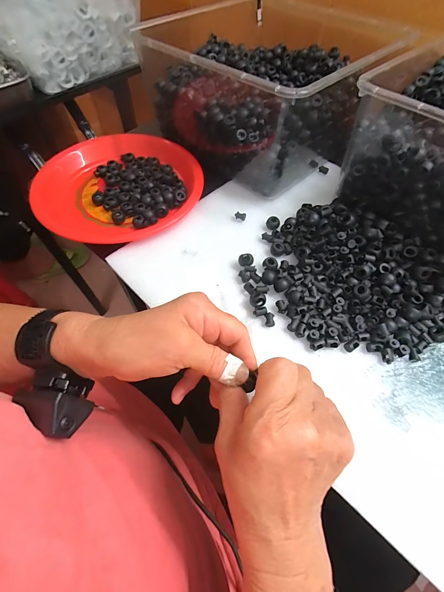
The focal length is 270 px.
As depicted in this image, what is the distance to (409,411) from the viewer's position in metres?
0.243

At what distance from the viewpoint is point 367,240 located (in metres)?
0.322

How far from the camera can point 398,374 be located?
0.260 meters

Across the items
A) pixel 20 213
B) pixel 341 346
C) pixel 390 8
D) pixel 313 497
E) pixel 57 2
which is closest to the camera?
pixel 313 497

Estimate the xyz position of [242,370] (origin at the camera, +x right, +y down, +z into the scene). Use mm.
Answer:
(16, 58, 213)

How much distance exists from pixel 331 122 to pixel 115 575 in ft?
1.607

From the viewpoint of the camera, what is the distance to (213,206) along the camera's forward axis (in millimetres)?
386

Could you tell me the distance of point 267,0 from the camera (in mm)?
498

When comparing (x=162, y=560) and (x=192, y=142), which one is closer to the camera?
(x=162, y=560)

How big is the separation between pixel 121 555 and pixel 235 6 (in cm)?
72.0

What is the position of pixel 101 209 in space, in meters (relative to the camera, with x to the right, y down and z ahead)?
(-0.168, -0.121, 0.381)

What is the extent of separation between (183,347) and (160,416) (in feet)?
0.902

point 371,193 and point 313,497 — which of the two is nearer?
point 313,497

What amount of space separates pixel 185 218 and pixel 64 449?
0.907ft

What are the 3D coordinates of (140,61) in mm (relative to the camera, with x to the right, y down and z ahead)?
(-190, -547, 637)

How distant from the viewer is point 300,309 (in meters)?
0.292

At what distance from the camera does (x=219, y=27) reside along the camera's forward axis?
0.482 metres

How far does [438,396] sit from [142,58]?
2.745 ft

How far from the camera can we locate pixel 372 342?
27.5 cm

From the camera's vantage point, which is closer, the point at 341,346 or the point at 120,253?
the point at 341,346

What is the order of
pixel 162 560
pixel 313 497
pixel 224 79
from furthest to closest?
pixel 224 79 > pixel 162 560 > pixel 313 497

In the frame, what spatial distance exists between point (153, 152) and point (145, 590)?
1.626 ft

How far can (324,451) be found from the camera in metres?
0.164
